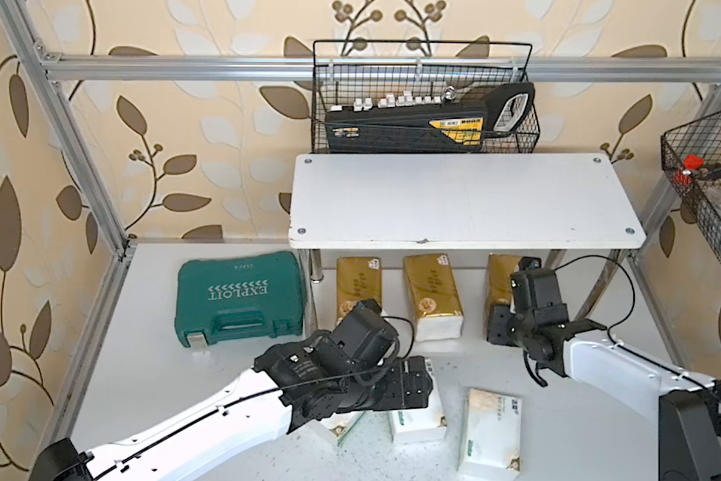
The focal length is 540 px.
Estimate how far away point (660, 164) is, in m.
0.908
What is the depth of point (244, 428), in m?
0.497
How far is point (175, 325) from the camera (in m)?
1.033
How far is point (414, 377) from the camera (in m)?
0.694
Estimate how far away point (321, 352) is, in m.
0.603
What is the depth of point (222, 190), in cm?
115.5
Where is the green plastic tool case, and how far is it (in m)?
(222, 299), 1.066 m
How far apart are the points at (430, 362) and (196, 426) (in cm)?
56.5
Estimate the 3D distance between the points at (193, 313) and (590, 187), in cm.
73.0
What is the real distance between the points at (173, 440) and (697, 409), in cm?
46.9
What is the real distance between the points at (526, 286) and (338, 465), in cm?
42.2
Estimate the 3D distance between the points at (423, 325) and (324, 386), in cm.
42.4
